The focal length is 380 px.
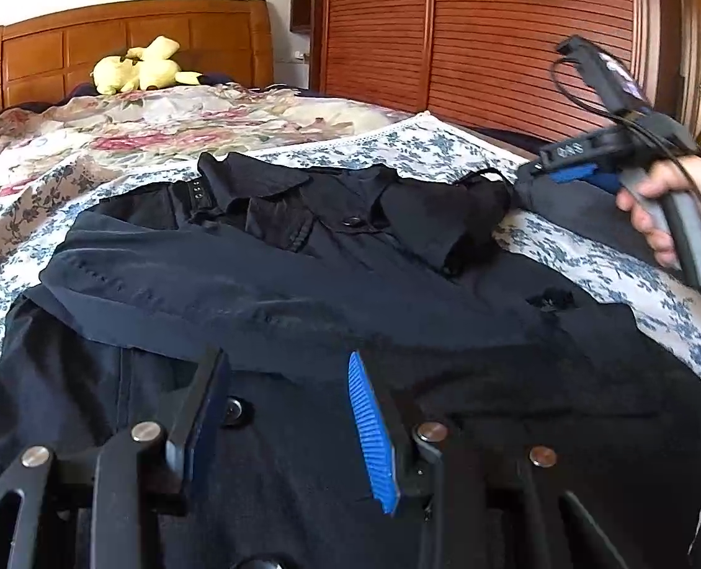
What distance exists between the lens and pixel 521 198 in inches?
20.72

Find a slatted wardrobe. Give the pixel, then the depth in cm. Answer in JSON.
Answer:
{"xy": [482, 4], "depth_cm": 81.5}

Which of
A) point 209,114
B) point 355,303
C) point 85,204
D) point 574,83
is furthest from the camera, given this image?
point 209,114

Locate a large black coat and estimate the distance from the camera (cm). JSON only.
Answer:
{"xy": [296, 283], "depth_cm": 29.4}

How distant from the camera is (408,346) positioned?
243 millimetres

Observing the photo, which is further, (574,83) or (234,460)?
(574,83)

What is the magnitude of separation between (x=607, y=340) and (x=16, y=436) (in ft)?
1.243

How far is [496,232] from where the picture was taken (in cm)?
46.4

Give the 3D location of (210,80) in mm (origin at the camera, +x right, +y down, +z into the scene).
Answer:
(-576, -877, 1383)

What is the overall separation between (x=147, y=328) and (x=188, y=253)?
0.362 ft

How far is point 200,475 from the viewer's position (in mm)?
70

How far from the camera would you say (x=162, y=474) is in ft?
0.204

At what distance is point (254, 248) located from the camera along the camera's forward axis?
1.078 ft

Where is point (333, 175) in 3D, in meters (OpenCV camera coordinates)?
(-0.022, -0.153, 0.521)

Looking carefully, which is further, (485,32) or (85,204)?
(485,32)

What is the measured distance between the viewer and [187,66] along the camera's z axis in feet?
4.770

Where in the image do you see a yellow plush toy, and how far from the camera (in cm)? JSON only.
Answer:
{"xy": [141, 72], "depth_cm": 122.1}

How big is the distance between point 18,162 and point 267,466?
0.947 meters

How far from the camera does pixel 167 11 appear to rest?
1.298m

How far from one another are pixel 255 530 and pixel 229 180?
43.3 cm

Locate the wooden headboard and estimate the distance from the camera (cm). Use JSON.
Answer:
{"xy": [122, 41], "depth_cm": 123.2}
